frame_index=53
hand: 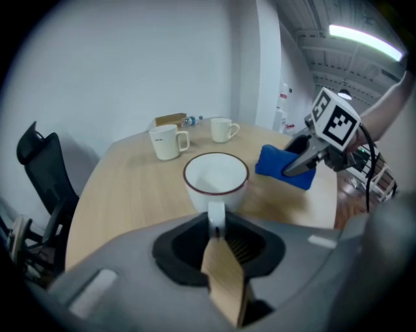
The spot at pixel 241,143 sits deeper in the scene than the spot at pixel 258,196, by 0.21 meters.
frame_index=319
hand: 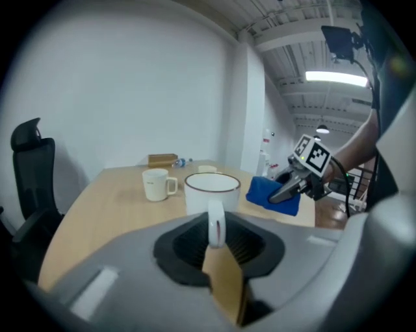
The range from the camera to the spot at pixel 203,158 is 1.07 meters.
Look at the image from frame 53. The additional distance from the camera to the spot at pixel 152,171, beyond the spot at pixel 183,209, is 0.09 meters.
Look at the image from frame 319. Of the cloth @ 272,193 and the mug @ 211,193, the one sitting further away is the cloth.
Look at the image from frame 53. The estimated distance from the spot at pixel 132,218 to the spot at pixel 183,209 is 0.10 meters.
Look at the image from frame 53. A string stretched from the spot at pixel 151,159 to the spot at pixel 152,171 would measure 0.08 meters.
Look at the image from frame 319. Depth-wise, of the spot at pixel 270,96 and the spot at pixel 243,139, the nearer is the spot at pixel 243,139.
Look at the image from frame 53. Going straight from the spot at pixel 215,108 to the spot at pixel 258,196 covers 0.94 meters.
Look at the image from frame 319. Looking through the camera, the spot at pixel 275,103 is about 2.05 meters away.
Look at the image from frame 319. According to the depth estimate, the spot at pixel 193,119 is 0.89 meters from the camera.
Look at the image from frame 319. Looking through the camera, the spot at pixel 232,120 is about 1.15 meters away.
